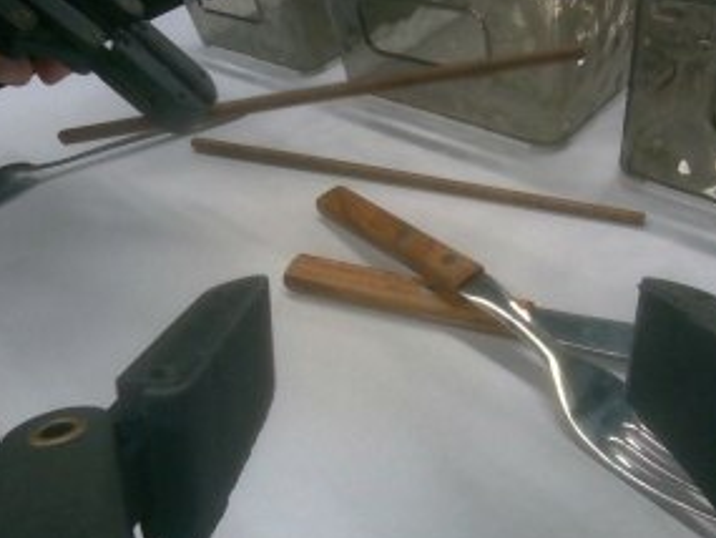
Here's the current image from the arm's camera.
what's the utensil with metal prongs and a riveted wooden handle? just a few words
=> a fork
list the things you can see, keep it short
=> fork, knife, chopsticks, clear containers, robot grippers, white tabletop
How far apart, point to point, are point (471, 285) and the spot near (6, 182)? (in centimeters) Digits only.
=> 31.0
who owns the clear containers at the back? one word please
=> unknown
